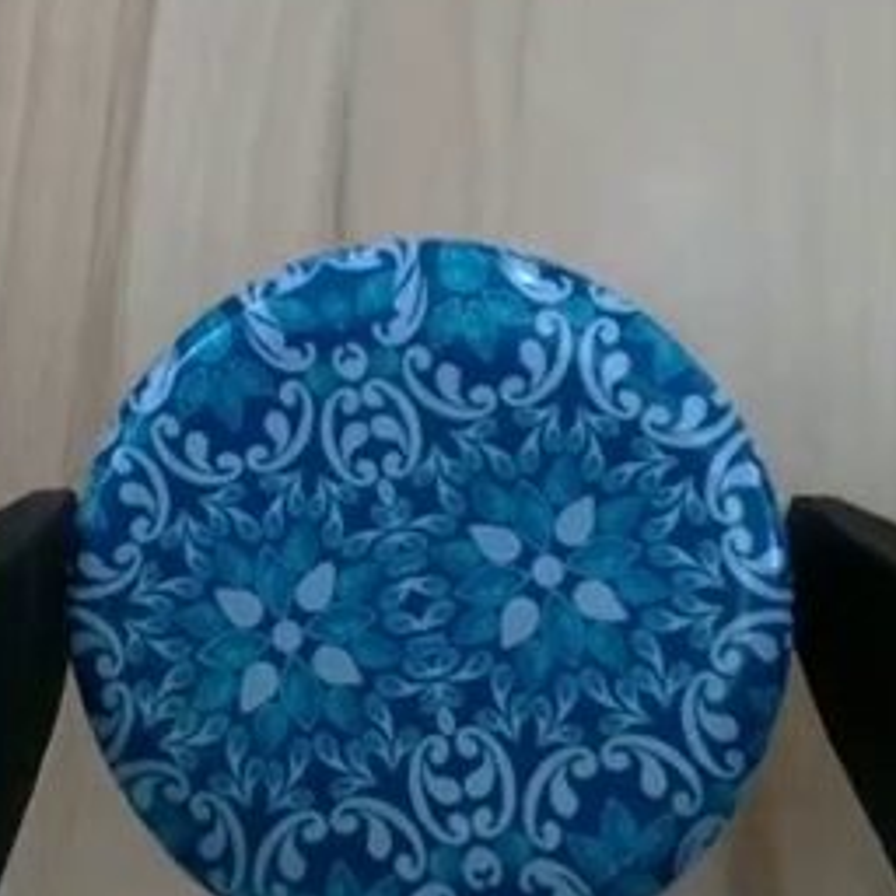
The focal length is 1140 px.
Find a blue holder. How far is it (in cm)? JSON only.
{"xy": [432, 607], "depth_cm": 9.0}
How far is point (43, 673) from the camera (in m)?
0.095
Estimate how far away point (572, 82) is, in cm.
13.0
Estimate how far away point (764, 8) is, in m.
0.129
